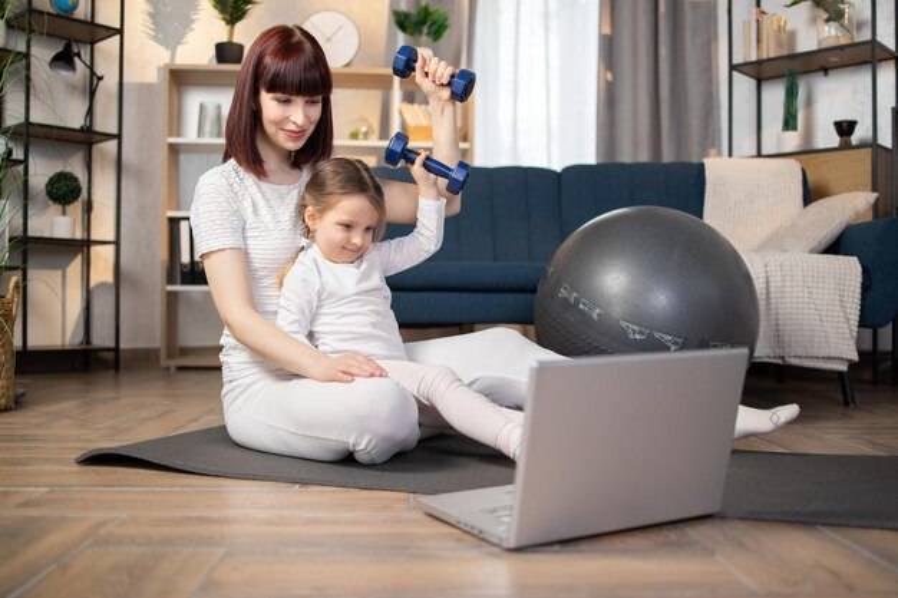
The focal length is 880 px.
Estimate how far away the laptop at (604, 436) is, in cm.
101.8
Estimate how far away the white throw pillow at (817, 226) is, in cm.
284.6
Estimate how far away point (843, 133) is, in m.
3.533
